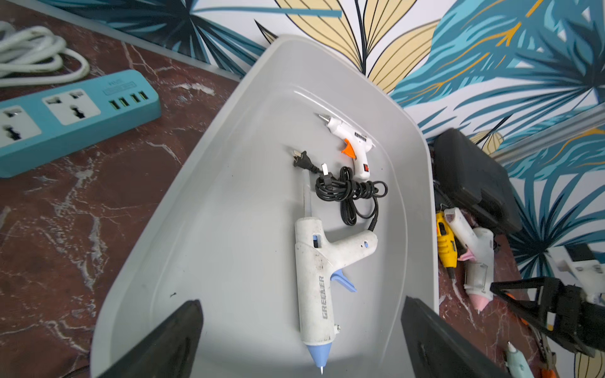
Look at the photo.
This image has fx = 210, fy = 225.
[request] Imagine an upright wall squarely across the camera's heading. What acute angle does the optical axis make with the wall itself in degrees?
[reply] 35
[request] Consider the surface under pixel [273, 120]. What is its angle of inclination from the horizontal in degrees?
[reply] 2
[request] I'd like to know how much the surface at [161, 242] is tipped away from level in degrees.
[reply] 83
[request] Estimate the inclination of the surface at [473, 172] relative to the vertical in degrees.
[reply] 89
